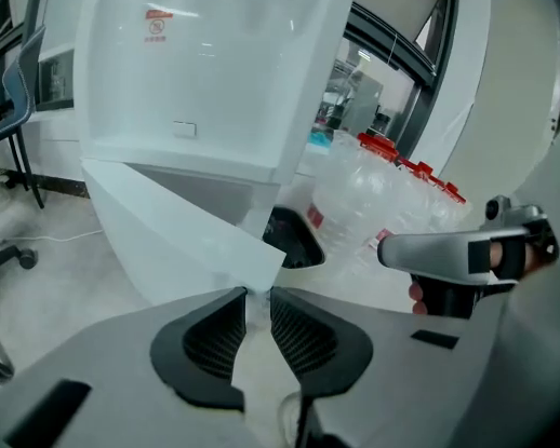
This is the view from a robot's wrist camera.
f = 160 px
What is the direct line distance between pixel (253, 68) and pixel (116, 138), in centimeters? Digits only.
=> 19.1
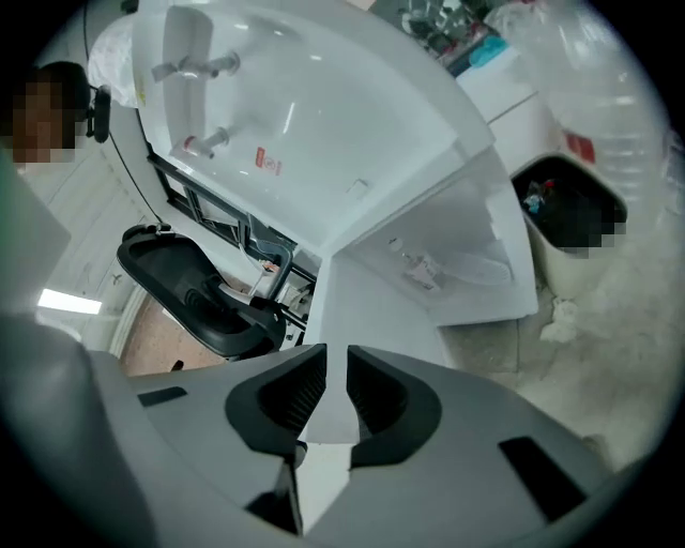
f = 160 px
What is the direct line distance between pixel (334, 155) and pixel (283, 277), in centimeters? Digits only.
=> 88.5
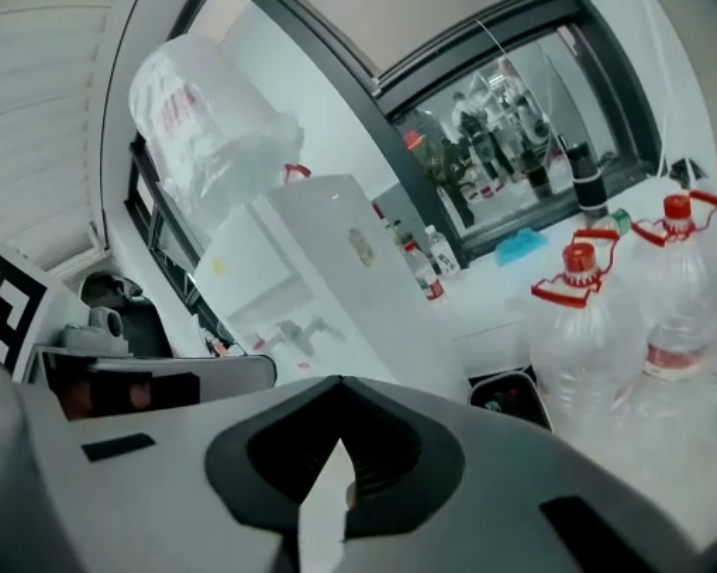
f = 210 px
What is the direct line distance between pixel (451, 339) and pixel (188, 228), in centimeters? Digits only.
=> 199.7
